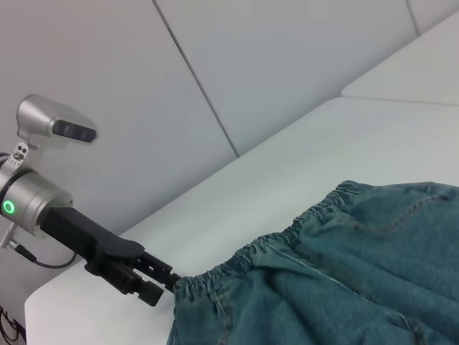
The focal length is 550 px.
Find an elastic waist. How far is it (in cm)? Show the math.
Location: (200, 285)
Edge pixels: (176, 299), (367, 185)
Apparent size = sqrt((367 - 176)^2 + (299 - 185)^2) = 222 px
Actual size: about 24.0 cm
Distance from the camera = focal length * actual size / apparent size = 550 * 24.0 / 222 = 59.5 cm
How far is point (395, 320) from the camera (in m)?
0.403
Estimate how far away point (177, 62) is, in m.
0.798
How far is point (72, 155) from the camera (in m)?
0.796
